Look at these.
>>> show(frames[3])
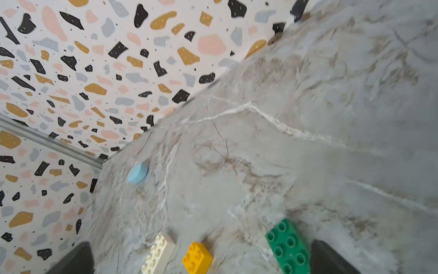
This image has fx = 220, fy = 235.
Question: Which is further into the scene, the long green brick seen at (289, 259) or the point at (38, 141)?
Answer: point at (38, 141)

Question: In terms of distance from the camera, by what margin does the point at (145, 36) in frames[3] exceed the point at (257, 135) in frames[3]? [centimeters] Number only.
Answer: 12.2

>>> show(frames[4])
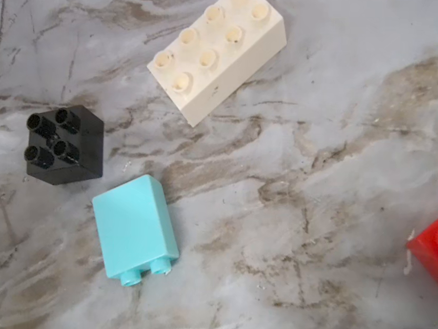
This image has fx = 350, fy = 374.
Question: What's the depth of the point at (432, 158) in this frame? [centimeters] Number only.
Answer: 15.3

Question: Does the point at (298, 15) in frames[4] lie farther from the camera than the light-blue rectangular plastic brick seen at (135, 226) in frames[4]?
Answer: yes

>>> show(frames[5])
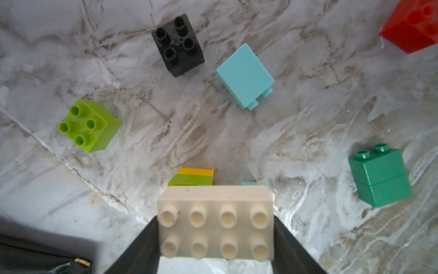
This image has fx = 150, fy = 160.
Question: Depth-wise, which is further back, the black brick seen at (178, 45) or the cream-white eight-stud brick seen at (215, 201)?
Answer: black brick

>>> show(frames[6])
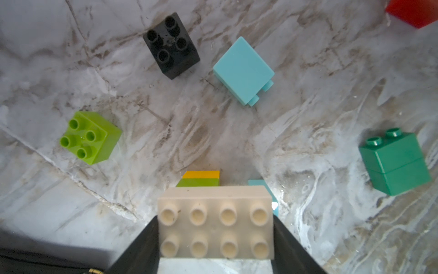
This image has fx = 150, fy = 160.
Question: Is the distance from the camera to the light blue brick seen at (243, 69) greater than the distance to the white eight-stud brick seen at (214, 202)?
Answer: yes

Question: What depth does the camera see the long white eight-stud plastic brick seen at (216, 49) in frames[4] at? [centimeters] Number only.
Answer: 17.9

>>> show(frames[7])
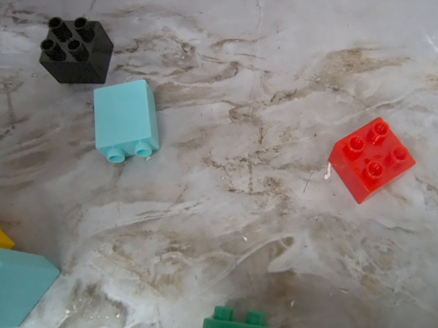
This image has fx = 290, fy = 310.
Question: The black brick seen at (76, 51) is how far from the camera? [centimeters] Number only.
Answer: 19.8

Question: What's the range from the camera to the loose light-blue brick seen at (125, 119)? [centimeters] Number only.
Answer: 18.3

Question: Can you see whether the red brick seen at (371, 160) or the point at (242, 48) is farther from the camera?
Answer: point at (242, 48)

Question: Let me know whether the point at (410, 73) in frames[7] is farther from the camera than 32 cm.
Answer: no

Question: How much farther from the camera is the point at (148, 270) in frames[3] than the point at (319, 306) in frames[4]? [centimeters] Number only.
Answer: 21.5

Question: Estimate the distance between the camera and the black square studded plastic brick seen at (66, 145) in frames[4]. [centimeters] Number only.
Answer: 18.1

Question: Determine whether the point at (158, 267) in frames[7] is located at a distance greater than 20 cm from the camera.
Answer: no

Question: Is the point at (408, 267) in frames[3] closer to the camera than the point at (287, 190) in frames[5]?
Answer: no

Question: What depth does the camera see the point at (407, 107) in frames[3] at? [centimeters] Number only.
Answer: 23.3

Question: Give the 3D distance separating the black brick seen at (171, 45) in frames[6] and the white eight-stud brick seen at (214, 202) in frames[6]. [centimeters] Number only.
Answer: 11.0

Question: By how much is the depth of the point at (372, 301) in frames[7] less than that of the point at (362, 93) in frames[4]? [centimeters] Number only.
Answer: 3.6

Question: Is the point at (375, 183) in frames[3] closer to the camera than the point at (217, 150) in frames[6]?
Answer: no

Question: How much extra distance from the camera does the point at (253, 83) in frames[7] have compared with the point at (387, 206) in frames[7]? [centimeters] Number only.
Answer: 4.6

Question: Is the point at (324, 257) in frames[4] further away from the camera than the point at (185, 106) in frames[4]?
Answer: no

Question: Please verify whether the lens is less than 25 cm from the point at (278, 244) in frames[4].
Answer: yes

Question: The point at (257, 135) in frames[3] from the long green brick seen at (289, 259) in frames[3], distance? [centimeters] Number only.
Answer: 17.0

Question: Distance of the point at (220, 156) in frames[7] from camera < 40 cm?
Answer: yes

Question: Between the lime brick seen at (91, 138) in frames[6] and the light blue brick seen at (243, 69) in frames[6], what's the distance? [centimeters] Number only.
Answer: 13.4

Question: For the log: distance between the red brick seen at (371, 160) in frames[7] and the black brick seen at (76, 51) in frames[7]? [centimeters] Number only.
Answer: 18.3

